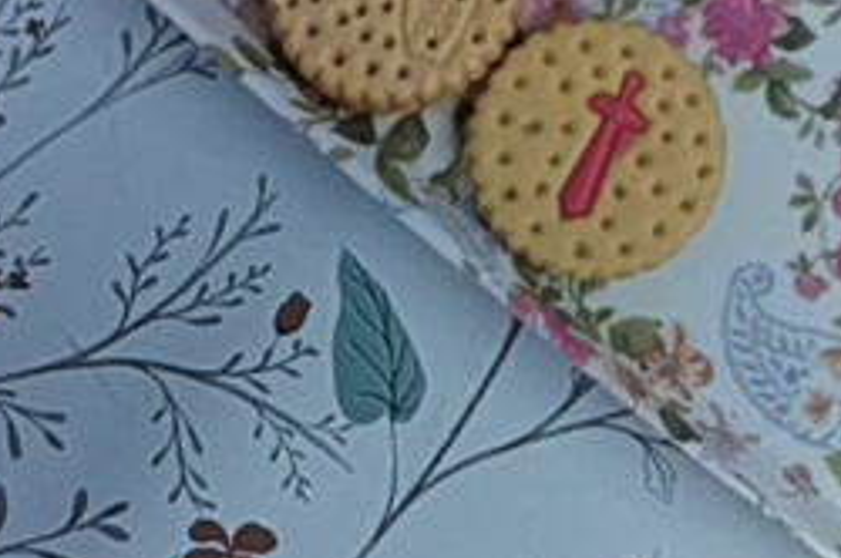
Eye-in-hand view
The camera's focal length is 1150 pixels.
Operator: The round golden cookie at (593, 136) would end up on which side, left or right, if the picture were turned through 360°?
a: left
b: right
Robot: b
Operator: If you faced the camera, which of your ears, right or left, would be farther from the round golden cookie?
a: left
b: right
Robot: b
